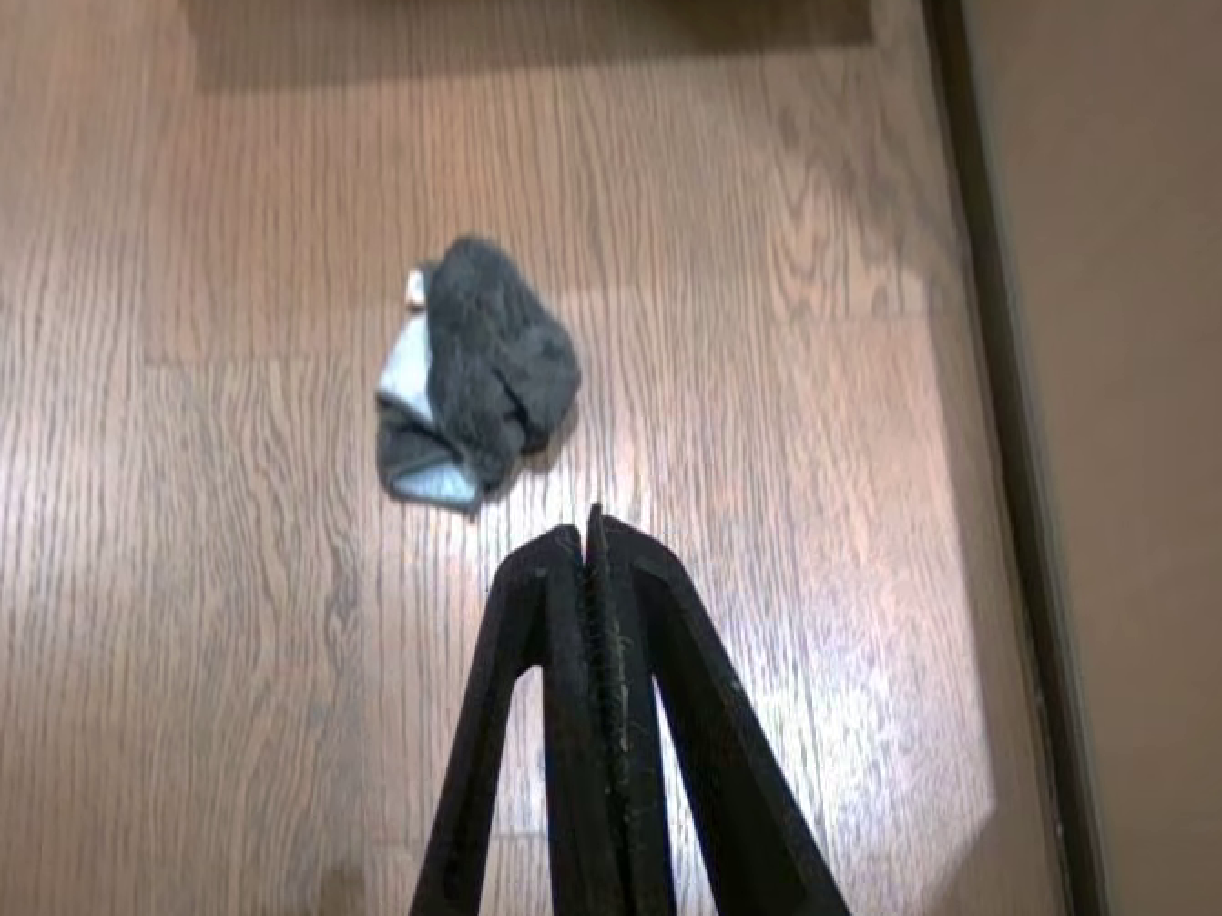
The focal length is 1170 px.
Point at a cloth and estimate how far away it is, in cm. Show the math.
Position in the image: (474, 374)
Edges: (443, 509), (514, 262)
Span in pixels = √((514 − 443)² + (509 − 262)²) = 257 px
Actual span ≈ 14.6 cm
Depth = focal length × actual span ÷ span in pixels = 1170 × 14.6 ÷ 257 = 66.5 cm
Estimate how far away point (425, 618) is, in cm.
67.6
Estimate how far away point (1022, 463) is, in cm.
64.6
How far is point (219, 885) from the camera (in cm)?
64.8
